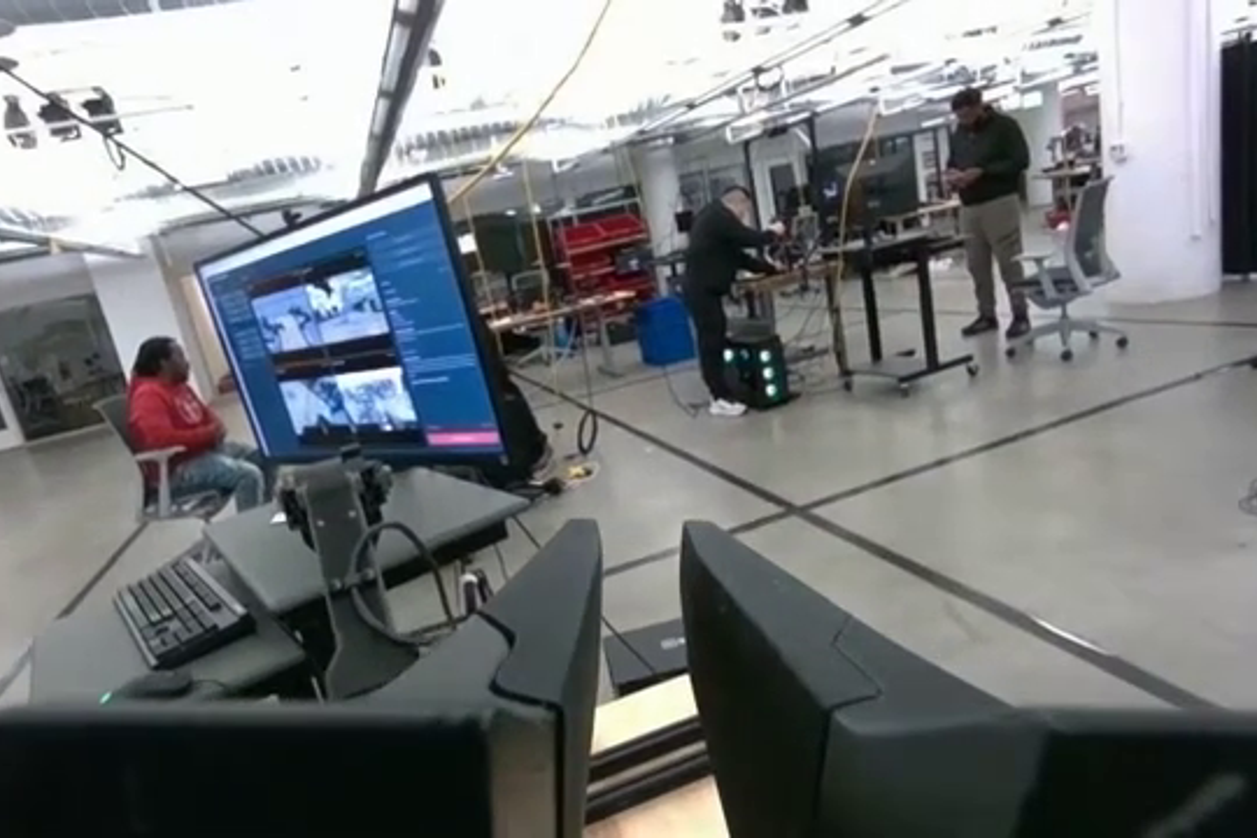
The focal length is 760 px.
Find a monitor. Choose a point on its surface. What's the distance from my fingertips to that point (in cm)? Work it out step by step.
Where the fingertips would meet: at (641, 549), depth ~ 10.9 cm
Monitor: at (338, 299), depth ~ 120.4 cm
Ahead = object depth - fingertip depth = 120.4 - 10.9 = 109.5 cm
Right of the fingertips ~ -37.7 cm
Down from the fingertips ~ -21.2 cm
Distance = sqrt(ahead**2 + right**2 + down**2) = sqrt(109.5**2 + (-37.7)**2 + (-21.2)**2) = 117.7 cm
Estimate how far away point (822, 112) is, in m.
5.569
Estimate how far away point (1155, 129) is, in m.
5.155
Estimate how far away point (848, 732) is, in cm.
5.5
